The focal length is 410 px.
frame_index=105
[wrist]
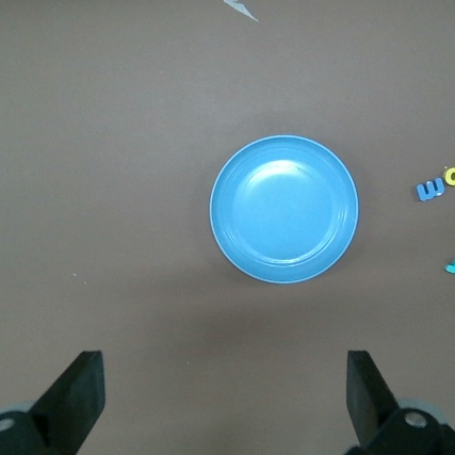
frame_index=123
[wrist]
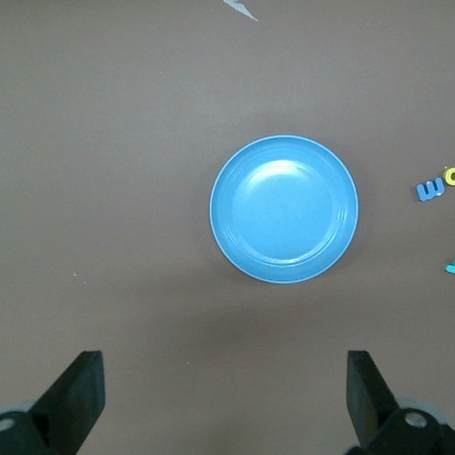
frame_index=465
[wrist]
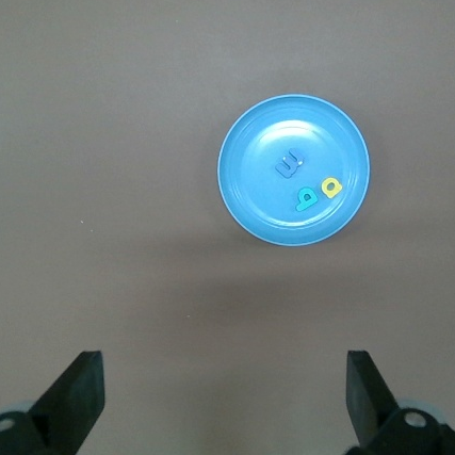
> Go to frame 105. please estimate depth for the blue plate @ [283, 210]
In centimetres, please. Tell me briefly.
Approximately 56 centimetres.
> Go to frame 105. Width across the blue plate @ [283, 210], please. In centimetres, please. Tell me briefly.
Close to 20 centimetres.
